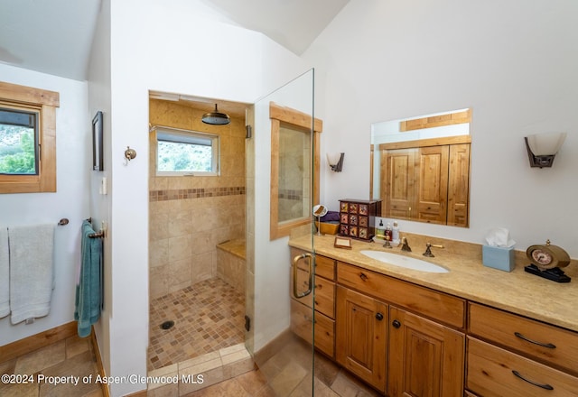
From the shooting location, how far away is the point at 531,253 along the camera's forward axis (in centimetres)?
119

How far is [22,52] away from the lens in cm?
148

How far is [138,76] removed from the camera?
122 cm

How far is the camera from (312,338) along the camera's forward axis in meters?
1.19

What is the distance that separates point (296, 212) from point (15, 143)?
7.47 feet

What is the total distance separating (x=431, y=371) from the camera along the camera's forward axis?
3.81 feet

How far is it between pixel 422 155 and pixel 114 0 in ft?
7.11

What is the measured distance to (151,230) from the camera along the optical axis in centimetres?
242

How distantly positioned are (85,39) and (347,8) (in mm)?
2177

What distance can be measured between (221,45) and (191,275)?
8.26ft

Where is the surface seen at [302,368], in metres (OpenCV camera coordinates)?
(0.09, 1.03, 1.28)

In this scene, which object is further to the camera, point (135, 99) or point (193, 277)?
point (193, 277)

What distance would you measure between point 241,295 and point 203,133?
6.84 ft

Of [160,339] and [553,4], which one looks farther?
[160,339]

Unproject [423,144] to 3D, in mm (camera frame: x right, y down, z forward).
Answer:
(1047, -419, 1649)

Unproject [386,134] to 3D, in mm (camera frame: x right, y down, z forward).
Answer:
(844, -553, 1837)

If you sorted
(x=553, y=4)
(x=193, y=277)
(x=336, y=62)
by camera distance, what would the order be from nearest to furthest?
1. (x=553, y=4)
2. (x=336, y=62)
3. (x=193, y=277)

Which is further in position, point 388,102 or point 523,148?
point 388,102

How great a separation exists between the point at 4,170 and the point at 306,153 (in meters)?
2.31

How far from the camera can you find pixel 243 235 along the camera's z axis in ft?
10.6

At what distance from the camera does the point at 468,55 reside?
144 cm

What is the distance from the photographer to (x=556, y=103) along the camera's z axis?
1.18 meters

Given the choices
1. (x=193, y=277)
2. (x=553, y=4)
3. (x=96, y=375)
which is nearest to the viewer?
(x=553, y=4)
